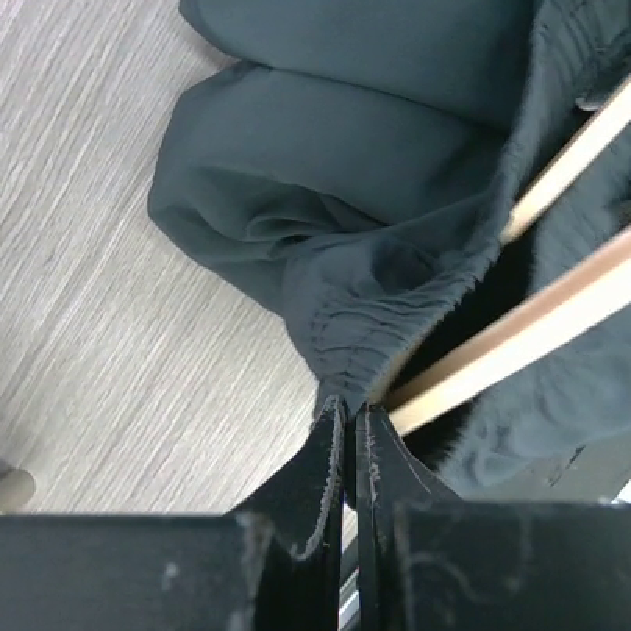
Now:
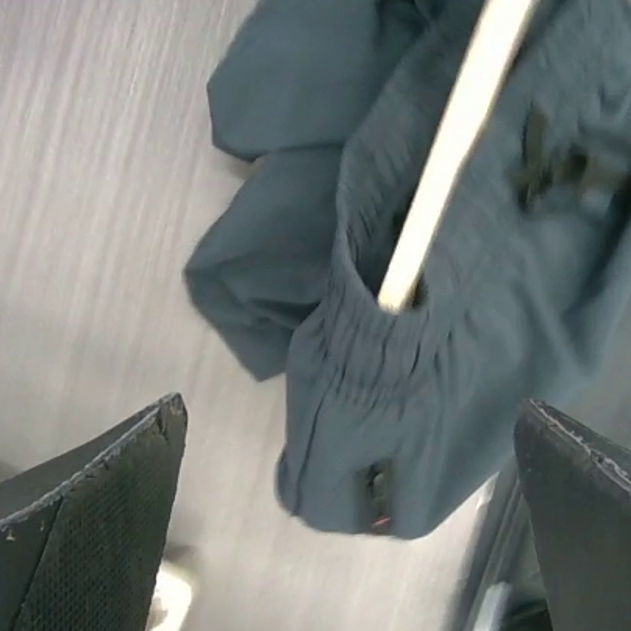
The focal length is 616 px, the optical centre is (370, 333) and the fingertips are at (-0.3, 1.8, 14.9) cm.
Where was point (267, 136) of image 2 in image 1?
[275, 42]
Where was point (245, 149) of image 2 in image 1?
[234, 42]
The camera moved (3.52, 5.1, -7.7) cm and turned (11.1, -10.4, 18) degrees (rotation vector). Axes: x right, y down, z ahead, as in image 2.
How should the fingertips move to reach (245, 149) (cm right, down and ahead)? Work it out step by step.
Same point in image 1: (234, 42)
Lens distortion: small
Without the rotation = (234, 42) rotated by (-11.1, 10.4, -18) degrees = (294, 216)
Parallax in y = 216 - 149 = 67 px
Pixels from centre = 216 - 333 = -117 px
Depth = (focal length * move down - pixels from centre * move ahead) / parallax = (616 * 5.1 - (-117) * (-7.7)) / 67 = (3141.6 - 900.9) / 67 = 2240.7 / 67 = 33.4 cm
Right of the camera = (x - centre x) * depth / focal length = (245 - 370) * 33.4 / 616 = -6.8 cm
Down from the camera = (y - centre y) * depth / focal length = (149 - 333) * 33.4 / 616 = -10.0 cm
From the fingertips = (right, down, depth) - fingertips = (-6.8, -10.0, 33.4) - (-0.3, 1.8, 14.9) = (-6.5, -11.8, 18.5) cm
Would closing now pinch that exact spot? no
